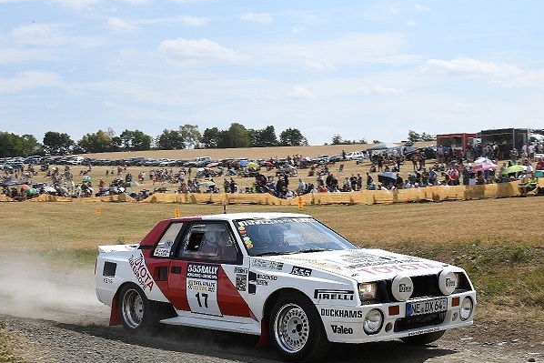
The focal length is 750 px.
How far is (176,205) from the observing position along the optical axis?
40.7 meters

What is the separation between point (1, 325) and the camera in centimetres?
985

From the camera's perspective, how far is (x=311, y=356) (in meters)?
7.31

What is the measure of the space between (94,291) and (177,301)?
5217 mm

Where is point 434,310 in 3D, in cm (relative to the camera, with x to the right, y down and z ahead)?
(163, 129, 757)

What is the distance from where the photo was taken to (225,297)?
327 inches

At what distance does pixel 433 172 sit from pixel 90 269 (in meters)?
22.1

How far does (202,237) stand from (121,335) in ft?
5.61

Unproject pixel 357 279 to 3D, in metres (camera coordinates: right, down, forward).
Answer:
(0.81, 0.94, 7.21)

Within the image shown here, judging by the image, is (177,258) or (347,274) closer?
(347,274)

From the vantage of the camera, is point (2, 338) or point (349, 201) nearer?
point (2, 338)

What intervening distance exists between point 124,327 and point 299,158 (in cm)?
6339

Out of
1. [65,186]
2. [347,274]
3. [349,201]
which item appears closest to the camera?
[347,274]

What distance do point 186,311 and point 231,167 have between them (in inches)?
2676

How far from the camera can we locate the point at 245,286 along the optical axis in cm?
809

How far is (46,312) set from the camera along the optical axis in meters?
11.4

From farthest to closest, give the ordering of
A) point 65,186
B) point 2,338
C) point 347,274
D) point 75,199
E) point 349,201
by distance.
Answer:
point 65,186 → point 75,199 → point 349,201 → point 2,338 → point 347,274

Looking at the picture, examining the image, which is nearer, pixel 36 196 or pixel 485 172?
pixel 485 172

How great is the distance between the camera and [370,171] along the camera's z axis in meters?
54.6

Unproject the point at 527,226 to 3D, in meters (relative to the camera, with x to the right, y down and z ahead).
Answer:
(5.28, 0.94, 15.67)

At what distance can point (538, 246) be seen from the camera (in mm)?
12487

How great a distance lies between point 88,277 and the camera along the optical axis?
1594 centimetres

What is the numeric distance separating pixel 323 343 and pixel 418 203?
24.9 metres
